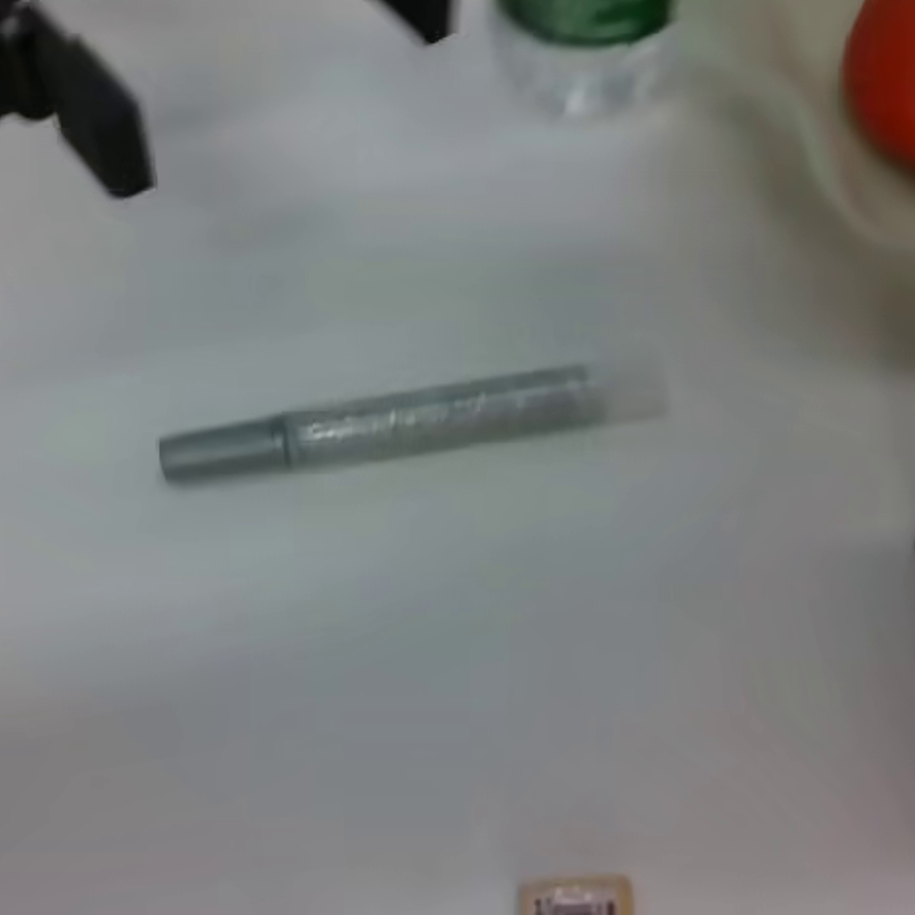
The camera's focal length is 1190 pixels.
What is the maximum extent of the art knife in centimeters? Leave out the unit.
Answer:
13.1
How far off is the art knife from whoever took this picture in centimeters? Leave out the unit.
Answer:
30.2
Does the width of the art knife exceed 4cm? Return a boolean.
Answer:
false
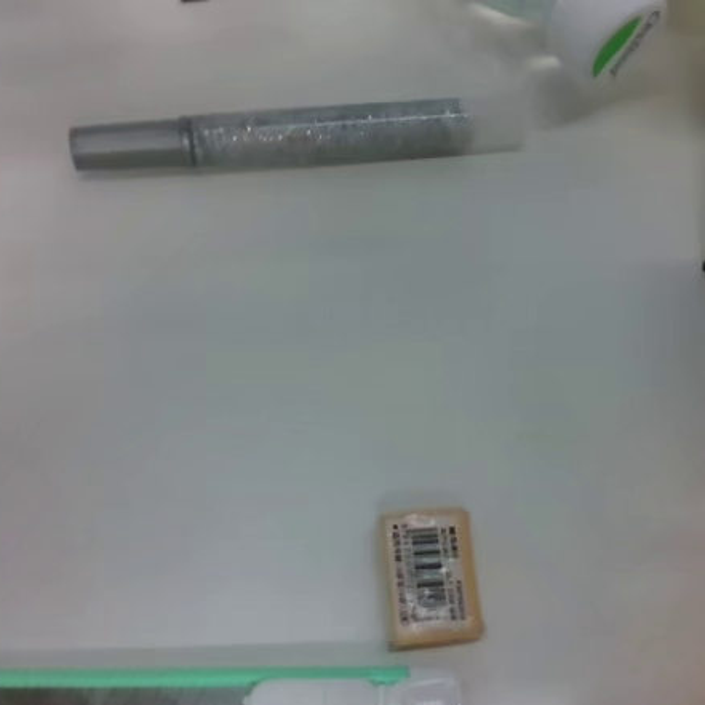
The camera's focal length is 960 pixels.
What is the maximum extent of the glue stick in centimeters? Leave out the unit.
Answer:
13.3
How far off is the glue stick from whoever took this picture in centimeters? Leave out the unit.
Answer:
27.7
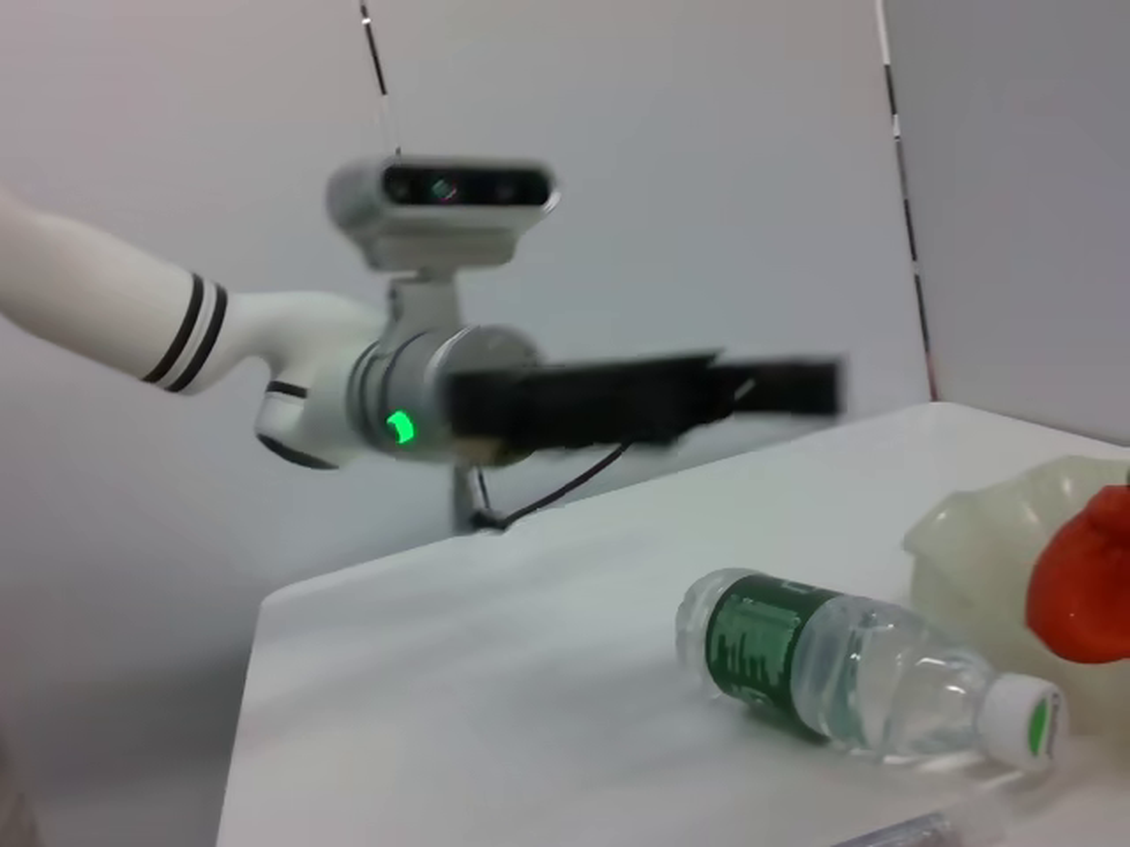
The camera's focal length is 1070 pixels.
What is the maximum extent of the bottle in centimeters? Leave out the unit.
Answer:
17.8
How far off is the bottle from whoever took this picture in centimeters? Leave out the unit.
Answer:
42.8
